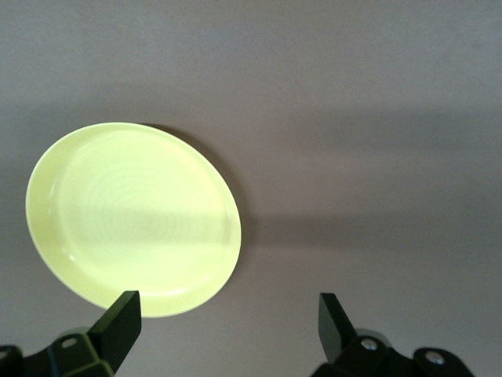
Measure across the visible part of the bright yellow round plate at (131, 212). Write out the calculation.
Actual span ≈ 18.4 cm
Edge pixels: (26, 194), (240, 242)
Span in pixels = √((240 − 26)² + (242 − 194)²) = 219 px
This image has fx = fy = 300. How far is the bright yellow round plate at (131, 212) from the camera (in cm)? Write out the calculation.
Distance = focal length × actual span / span in pixels = 300 × 18.4 / 219 = 25.2 cm
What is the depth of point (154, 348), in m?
0.326
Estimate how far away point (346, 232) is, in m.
0.270
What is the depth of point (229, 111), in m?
0.239
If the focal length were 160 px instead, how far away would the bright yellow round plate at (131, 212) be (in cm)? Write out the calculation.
Distance = focal length × actual span / span in pixels = 160 × 18.4 / 219 = 13.4 cm
